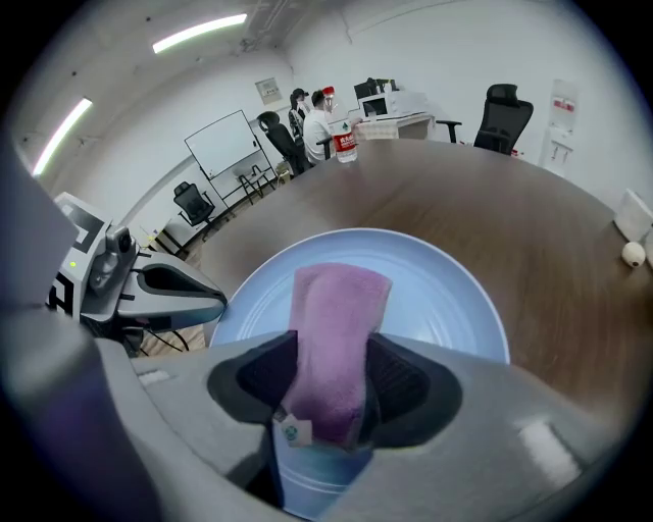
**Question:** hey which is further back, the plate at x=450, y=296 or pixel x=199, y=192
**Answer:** pixel x=199, y=192

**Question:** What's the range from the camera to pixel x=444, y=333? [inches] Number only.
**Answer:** 3.9

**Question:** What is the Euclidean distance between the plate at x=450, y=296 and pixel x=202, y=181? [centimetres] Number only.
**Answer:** 385.2

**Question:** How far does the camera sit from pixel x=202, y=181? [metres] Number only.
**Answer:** 2.439

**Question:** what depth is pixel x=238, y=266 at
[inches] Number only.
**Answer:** 10.4

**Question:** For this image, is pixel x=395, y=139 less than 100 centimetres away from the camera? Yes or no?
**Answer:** yes

